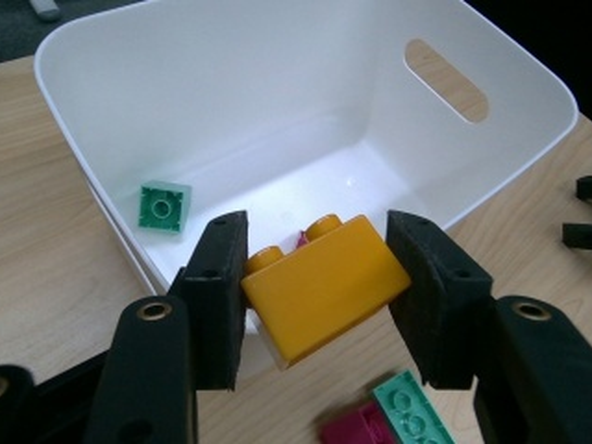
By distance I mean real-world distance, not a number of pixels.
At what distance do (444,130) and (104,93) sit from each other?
24.5 cm

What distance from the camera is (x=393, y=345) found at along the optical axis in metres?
0.30

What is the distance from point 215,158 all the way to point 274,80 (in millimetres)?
79

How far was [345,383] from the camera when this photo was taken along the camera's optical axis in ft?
0.91

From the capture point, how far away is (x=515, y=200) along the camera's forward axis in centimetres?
39.8

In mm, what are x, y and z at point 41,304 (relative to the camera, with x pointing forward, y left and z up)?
(257, 169, -55)

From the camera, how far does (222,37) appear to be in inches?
9.96

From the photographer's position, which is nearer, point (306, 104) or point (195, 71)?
point (195, 71)

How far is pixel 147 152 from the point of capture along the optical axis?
0.28 metres

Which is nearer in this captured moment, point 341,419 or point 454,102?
point 341,419

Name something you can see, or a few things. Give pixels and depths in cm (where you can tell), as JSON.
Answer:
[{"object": "yellow-orange toy brick", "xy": [326, 285], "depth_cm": 8.9}, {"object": "white tub", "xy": [528, 158]}]

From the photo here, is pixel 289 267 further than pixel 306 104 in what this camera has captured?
No

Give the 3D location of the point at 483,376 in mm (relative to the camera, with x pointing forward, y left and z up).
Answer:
(74, -34, -28)

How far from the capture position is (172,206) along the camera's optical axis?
28.8cm

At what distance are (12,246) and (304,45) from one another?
0.849 feet

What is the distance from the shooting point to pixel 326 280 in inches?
3.52

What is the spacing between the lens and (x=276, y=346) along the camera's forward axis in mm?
83

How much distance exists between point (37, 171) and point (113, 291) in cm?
12.0
